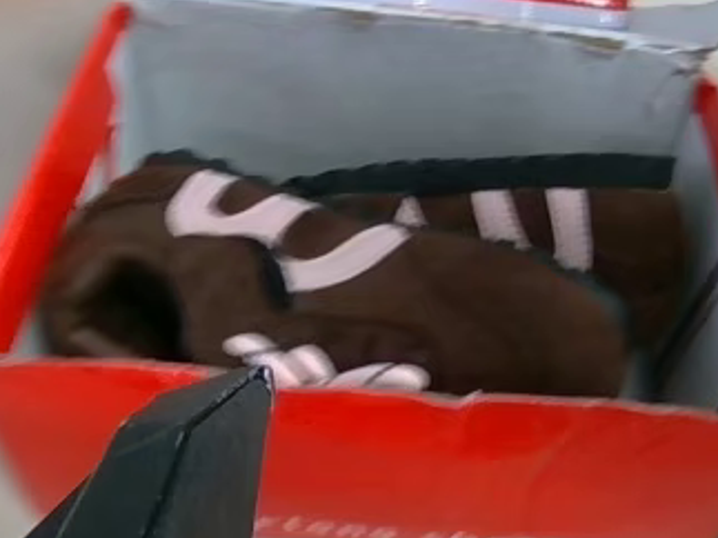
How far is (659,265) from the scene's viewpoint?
272mm

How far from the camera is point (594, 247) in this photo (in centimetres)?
26.9

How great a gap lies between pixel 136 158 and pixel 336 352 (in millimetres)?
113

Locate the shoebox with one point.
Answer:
(370, 465)

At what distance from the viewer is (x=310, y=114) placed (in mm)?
317

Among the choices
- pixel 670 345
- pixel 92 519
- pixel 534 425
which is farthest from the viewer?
pixel 670 345

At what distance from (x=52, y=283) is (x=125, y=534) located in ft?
0.643

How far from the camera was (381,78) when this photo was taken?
30.6 centimetres

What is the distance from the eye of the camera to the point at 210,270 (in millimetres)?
252

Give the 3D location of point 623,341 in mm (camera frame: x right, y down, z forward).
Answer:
(77, 21, 248)

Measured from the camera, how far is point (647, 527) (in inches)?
9.24

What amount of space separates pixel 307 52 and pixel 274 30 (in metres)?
0.013

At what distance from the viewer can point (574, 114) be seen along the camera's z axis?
0.304 meters

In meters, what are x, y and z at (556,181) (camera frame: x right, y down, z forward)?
(0.066, -0.030, 0.294)

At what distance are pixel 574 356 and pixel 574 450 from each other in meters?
0.039

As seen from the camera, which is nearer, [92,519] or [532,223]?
[92,519]

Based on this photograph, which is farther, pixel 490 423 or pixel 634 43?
pixel 634 43

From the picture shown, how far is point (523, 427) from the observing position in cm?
20.8
